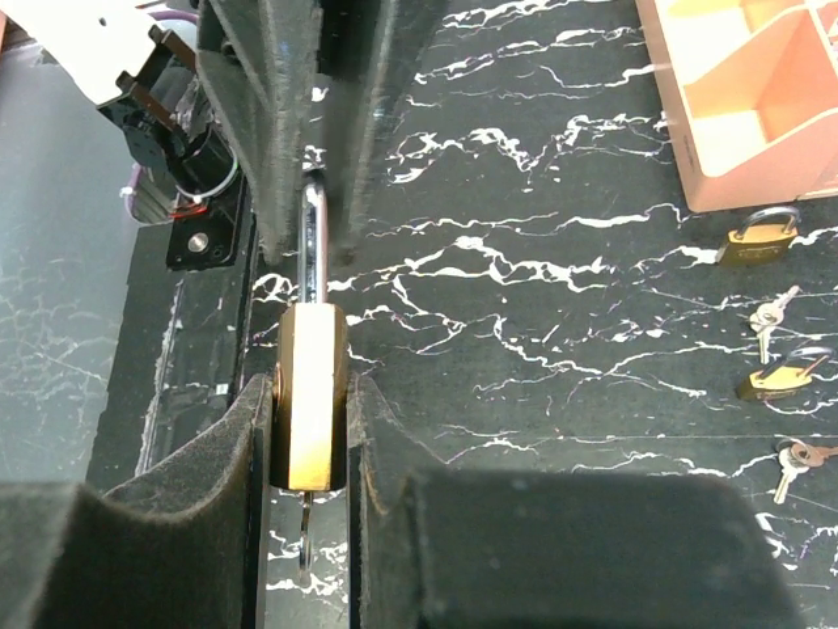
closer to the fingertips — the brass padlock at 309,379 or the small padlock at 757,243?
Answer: the brass padlock
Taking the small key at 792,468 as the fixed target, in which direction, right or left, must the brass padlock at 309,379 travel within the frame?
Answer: right
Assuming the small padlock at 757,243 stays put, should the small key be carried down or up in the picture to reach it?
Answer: up
